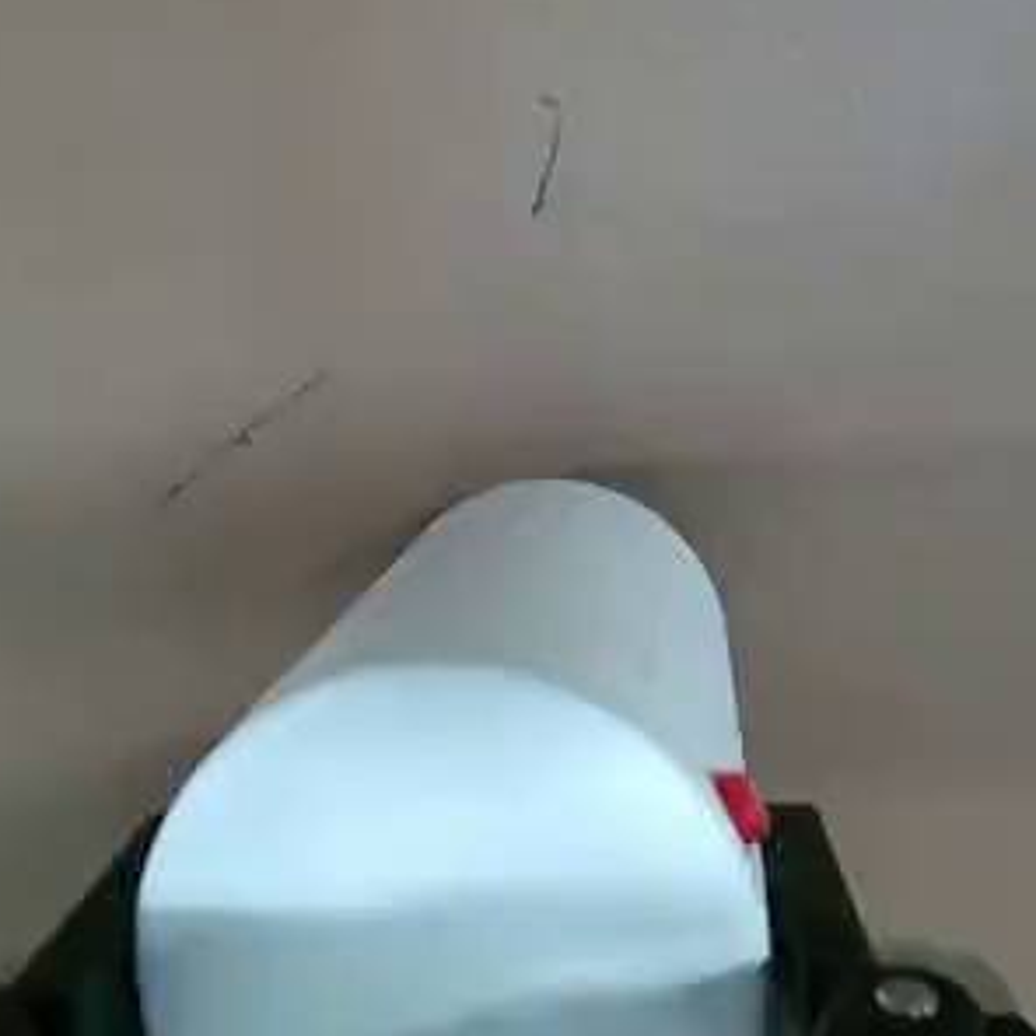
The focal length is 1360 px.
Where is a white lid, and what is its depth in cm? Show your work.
Position in the image: (456, 929)
Edge pixels: (141, 936), (764, 936)
Span in pixels = 764 − 141 = 623 px
True span ≈ 5.5 cm
Depth = focal length × true span ÷ span in pixels = 1360 × 5.5 ÷ 623 = 12.0 cm
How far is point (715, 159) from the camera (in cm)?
23.4
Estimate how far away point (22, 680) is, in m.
0.243
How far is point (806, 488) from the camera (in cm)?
23.7
